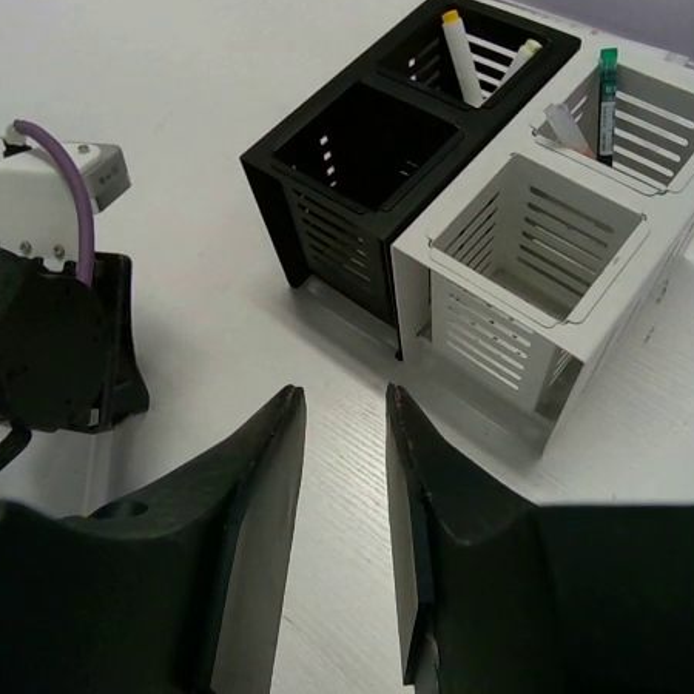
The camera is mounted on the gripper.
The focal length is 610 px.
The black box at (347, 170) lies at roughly 15.8 inches from the camera.
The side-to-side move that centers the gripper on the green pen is 5.5 inches to the right.
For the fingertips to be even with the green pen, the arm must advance 10.0 inches.
